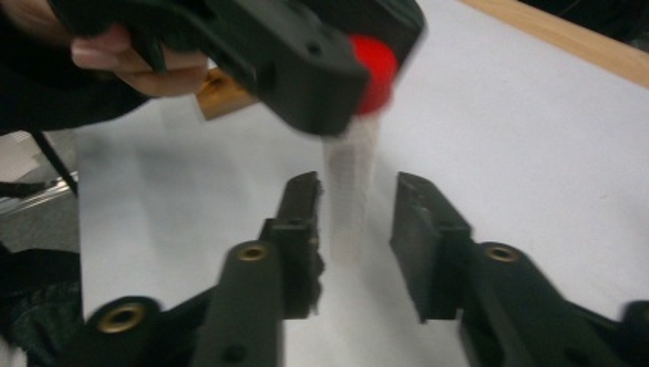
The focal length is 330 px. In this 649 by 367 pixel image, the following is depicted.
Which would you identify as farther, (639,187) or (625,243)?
(639,187)

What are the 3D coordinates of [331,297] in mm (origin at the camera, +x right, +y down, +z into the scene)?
(5, 73, 212)

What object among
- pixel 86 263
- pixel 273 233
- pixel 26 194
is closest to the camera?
pixel 273 233

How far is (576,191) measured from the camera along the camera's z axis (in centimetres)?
24.6

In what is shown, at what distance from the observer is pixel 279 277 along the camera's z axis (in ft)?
0.216

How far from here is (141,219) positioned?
26.4 centimetres

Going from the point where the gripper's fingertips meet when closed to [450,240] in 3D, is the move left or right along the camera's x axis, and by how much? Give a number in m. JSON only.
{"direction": "right", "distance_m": 0.019}

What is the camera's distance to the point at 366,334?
0.645 ft

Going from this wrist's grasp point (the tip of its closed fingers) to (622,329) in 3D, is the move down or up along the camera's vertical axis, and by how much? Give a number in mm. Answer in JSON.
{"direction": "down", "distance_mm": 19}

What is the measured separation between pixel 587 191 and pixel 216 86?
1.124 ft

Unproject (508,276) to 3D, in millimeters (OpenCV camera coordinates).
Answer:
(35, 17, 62)

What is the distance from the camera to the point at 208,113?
33.3cm

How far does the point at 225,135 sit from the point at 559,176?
287 millimetres

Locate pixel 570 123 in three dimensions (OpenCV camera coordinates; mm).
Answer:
(216, -53, 290)

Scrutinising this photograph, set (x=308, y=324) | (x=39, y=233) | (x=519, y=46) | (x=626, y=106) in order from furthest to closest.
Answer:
(x=39, y=233) → (x=519, y=46) → (x=626, y=106) → (x=308, y=324)

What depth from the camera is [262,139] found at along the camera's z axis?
12.28 inches

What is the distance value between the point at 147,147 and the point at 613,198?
0.390 m

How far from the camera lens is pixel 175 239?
0.819 ft

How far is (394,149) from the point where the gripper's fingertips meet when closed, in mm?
189

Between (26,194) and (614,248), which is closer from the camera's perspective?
(614,248)

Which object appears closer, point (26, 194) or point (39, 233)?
point (39, 233)

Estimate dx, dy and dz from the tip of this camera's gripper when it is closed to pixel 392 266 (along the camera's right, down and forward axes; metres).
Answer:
(0.037, 0.049, 0.109)

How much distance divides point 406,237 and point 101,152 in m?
0.332

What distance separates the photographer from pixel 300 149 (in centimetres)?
30.0

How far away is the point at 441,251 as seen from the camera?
0.072 meters

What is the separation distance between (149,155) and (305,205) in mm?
274
